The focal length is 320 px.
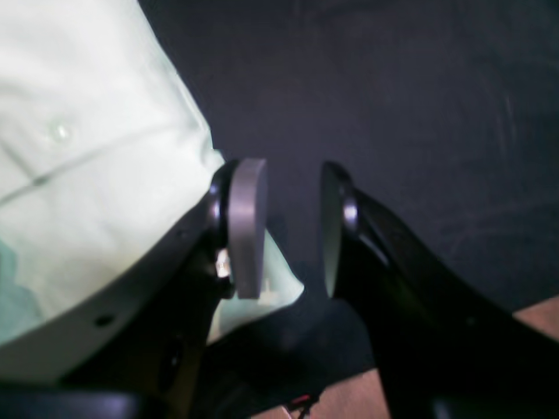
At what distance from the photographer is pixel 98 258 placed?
0.627 ft

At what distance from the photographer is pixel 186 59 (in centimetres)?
19.3

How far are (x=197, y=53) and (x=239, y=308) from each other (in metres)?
0.16

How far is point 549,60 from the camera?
196 mm

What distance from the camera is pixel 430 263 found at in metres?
0.07

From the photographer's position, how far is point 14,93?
0.19 meters

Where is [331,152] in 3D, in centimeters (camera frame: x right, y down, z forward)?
(3.2, -3.5, 19.8)

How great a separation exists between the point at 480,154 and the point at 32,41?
0.28m

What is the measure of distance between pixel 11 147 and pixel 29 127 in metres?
0.02

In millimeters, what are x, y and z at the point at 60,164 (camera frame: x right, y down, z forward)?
(-128, -26, 190)

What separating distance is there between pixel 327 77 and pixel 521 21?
5.05 inches

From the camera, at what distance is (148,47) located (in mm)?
190

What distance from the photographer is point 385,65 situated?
0.20 meters

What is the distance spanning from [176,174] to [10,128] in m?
0.10

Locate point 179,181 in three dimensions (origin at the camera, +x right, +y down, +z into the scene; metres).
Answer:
(-0.059, -0.016, 0.191)

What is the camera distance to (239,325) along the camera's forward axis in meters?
0.20

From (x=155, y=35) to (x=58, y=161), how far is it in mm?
94

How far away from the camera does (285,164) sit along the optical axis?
0.20m
